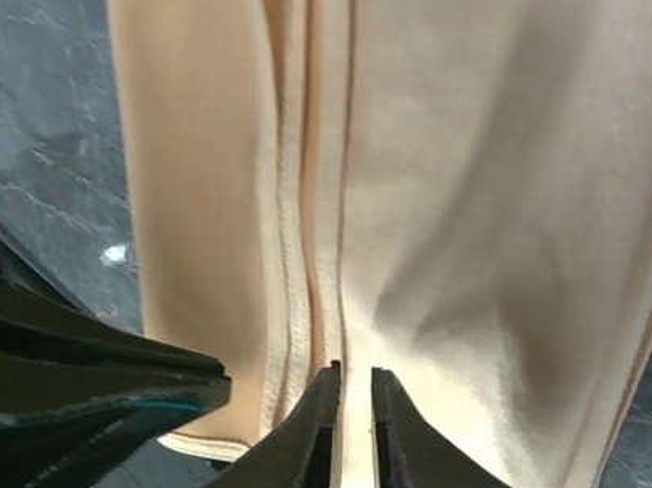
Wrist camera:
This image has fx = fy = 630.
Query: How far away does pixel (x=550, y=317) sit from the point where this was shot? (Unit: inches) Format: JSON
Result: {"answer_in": 5.3}
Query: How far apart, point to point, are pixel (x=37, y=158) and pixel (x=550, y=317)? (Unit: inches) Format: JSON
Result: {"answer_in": 9.5}
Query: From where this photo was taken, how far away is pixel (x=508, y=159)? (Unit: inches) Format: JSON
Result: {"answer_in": 5.2}
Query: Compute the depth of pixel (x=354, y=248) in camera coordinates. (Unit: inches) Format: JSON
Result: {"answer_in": 6.6}
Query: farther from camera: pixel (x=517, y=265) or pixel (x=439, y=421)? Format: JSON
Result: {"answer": "pixel (x=439, y=421)"}
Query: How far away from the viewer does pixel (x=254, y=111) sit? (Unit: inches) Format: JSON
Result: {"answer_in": 7.0}
